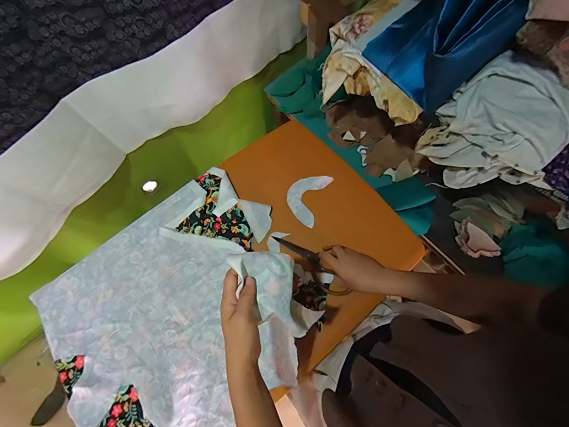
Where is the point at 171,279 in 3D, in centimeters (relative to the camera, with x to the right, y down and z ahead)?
(-23.9, 14.0, 55.3)

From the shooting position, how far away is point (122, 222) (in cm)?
95.5

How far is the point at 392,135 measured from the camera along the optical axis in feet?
2.463

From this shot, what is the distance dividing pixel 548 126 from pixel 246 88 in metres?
0.780

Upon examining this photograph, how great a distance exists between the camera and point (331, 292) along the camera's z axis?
544 millimetres

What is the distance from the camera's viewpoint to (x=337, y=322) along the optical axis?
1.728 feet

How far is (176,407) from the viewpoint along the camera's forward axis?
46.3 centimetres

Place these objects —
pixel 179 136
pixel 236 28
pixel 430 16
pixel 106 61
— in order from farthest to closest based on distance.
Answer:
pixel 179 136, pixel 236 28, pixel 106 61, pixel 430 16

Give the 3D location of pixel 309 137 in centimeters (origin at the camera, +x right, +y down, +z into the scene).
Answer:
(6.2, -19.1, 65.9)

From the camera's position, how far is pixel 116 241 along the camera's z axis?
59.6 cm

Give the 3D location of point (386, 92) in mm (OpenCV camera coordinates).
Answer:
(199, -237, 513)

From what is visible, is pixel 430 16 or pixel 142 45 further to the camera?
pixel 142 45

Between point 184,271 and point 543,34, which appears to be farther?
point 184,271

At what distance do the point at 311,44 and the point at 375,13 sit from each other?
14.51 inches

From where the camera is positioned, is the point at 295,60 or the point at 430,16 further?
the point at 295,60

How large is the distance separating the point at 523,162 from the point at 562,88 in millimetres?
116

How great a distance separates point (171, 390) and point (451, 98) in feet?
2.402

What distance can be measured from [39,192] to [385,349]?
821mm

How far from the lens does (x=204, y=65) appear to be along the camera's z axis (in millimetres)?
690

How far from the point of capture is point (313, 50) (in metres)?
0.844

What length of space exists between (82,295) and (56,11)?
1.752 ft

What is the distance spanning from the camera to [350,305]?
0.534 meters

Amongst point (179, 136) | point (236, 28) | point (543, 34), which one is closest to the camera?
point (543, 34)
